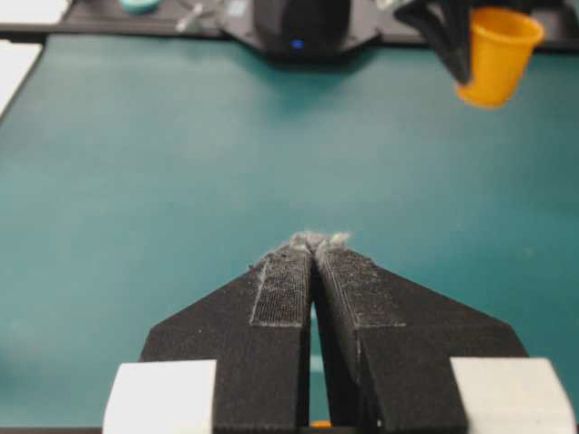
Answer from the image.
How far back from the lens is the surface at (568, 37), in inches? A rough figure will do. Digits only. 30
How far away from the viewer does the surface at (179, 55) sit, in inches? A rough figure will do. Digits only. 28
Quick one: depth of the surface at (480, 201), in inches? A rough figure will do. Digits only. 22
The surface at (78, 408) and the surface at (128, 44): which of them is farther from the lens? surface at (128, 44)
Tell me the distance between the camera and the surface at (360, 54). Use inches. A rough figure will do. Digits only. 29
